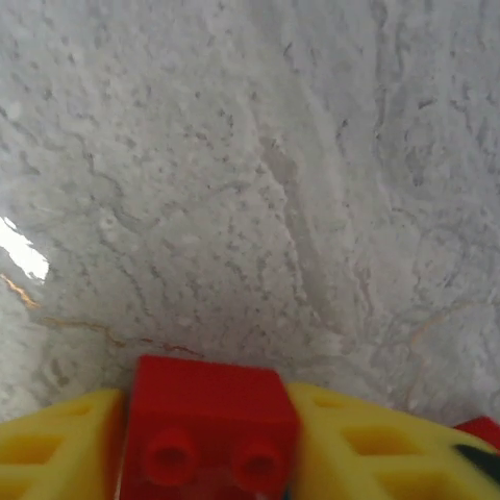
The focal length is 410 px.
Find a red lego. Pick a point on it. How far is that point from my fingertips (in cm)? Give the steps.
Where the fingertips would meet: at (201, 404), depth ≈ 9.3 cm
Red lego: at (211, 427), depth ≈ 7.1 cm
Ahead = object depth − fingertip depth = 7.1 − 9.3 = -2.2 cm
Right of the fingertips ≈ 0.2 cm
Down from the fingertips ≈ -0.5 cm
Distance = √(ahead² + right² + down²) = √((-2.2)² + 0.2² + (-0.5)²) = 2.3 cm
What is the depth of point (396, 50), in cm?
7.9
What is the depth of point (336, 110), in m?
0.081
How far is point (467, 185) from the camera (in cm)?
8.7
